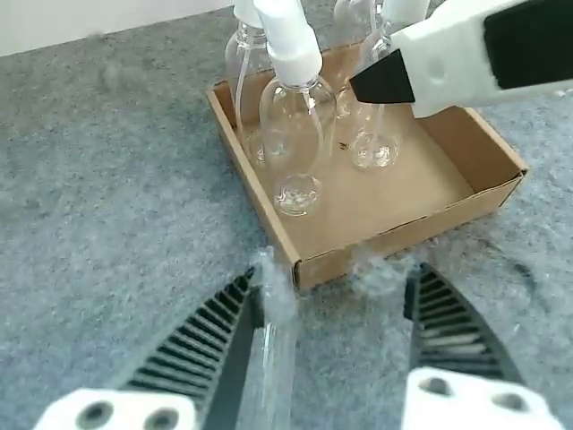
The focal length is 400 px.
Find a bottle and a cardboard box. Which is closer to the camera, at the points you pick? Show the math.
Bottle: pixel (297, 111), depth ≈ 20.8 cm
Cardboard box: pixel (457, 170), depth ≈ 28.7 cm
Depths: 20.8 < 28.7
Answer: bottle
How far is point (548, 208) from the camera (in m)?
0.270
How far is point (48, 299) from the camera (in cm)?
24.7
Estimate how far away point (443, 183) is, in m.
0.284
